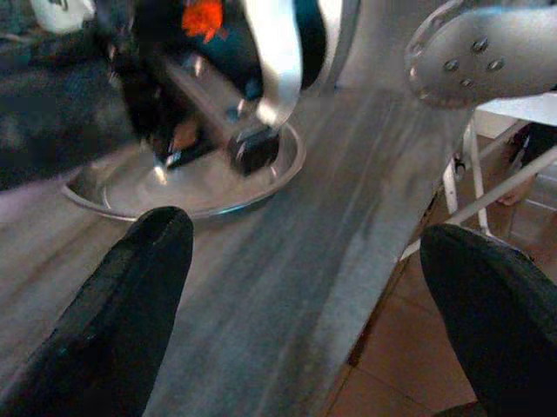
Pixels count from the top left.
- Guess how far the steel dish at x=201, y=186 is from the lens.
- about 242 millimeters
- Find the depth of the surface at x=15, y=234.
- about 204 millimeters
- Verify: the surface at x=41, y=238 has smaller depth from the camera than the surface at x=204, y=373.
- no
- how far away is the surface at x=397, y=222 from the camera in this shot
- about 229 millimeters
